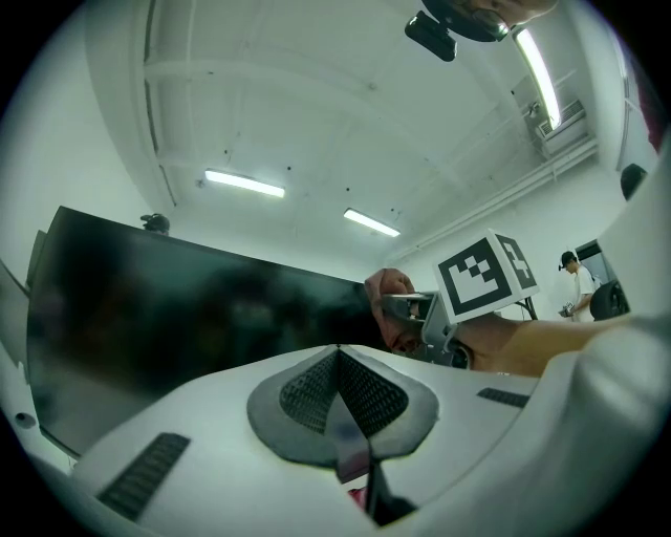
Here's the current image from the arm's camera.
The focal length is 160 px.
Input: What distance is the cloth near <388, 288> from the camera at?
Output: 25 centimetres
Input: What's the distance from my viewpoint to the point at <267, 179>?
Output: 241 centimetres
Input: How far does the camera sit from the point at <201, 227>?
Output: 259 centimetres
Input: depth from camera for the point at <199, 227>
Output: 258 centimetres
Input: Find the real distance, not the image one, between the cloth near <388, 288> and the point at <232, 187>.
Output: 332 centimetres
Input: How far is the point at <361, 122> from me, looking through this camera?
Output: 163 centimetres
